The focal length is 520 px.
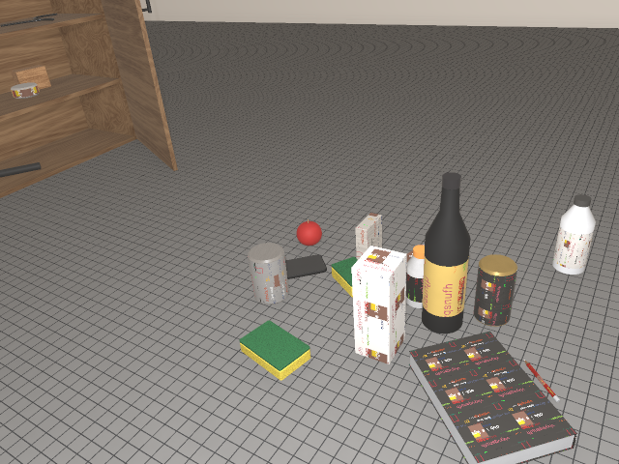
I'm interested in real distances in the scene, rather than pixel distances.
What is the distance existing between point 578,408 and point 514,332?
18.1 centimetres

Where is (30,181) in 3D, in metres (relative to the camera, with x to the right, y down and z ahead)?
(-0.931, -0.169, 1.720)

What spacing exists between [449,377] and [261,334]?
337mm

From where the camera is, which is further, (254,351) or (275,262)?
(275,262)

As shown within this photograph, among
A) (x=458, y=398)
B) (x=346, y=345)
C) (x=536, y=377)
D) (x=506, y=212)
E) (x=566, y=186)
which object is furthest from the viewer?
(x=566, y=186)

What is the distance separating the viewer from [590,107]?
1953 mm

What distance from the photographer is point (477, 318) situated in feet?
3.18

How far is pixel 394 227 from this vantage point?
129.8 cm

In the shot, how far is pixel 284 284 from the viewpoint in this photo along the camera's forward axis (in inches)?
41.74

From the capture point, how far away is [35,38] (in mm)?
1912

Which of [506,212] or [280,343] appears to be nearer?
[280,343]

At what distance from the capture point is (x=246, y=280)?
3.766 feet

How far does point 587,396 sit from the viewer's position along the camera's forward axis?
805 mm

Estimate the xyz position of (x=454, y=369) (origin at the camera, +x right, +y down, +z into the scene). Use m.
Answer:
(0.233, 0.223, 0.832)

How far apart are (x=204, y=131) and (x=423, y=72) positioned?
3.958 feet

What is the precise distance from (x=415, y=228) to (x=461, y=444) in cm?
63.6

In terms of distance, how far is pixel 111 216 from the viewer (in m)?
1.48
